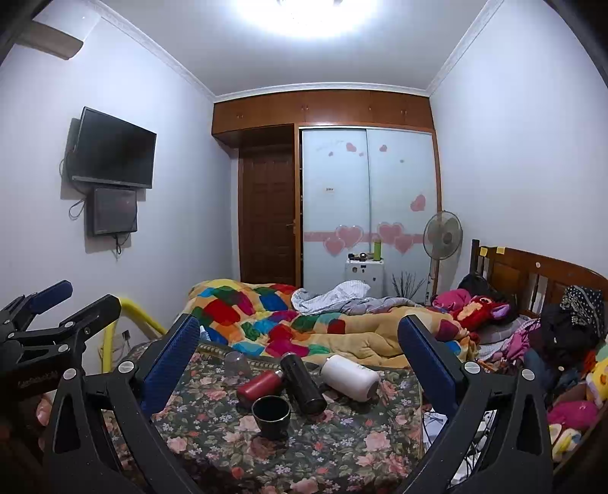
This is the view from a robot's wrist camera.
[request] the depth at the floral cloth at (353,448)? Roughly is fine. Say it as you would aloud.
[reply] thirty-two centimetres
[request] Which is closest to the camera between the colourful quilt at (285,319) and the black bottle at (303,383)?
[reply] the black bottle
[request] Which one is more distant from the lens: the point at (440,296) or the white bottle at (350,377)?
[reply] the point at (440,296)
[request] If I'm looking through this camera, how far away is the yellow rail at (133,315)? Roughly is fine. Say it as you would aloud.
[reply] one hundred thirty-one centimetres
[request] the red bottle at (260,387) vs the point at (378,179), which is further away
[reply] the point at (378,179)
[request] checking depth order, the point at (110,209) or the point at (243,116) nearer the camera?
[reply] the point at (110,209)
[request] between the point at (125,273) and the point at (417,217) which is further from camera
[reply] the point at (417,217)
